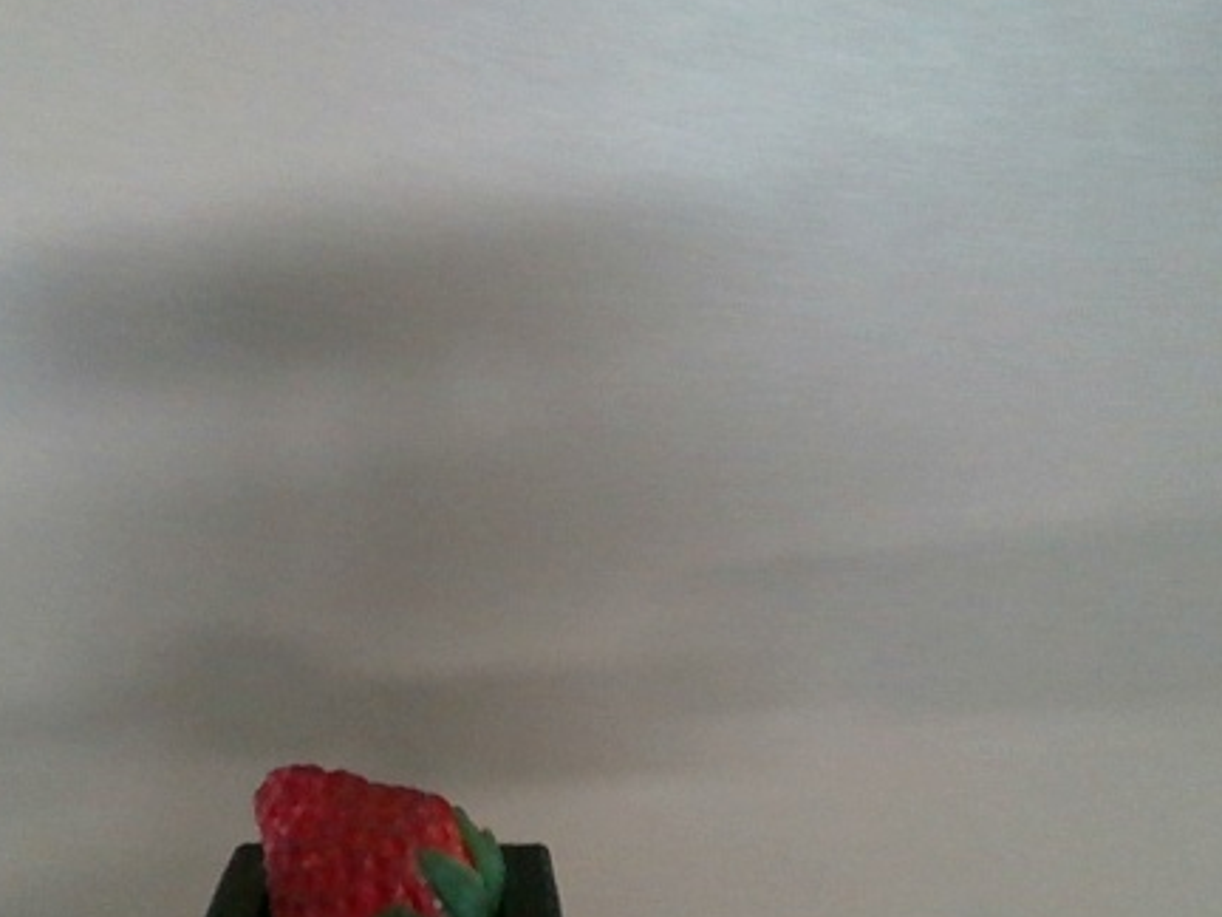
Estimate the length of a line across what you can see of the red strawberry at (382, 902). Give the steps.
True size ≈ 2.9 cm
Edge pixels: (270, 902), (502, 902)
Size in the image = 502 - 270 = 232 px
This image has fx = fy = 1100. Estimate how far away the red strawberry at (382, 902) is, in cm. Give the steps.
Depth = focal length · true size / size in the image = 1100 · 2.9 / 232 = 13.8 cm
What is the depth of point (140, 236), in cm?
21.8
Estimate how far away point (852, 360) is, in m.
0.213
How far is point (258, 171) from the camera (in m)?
0.212
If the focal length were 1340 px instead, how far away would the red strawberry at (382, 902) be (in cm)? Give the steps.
Depth = focal length · true size / size in the image = 1340 · 2.9 / 232 = 16.8 cm
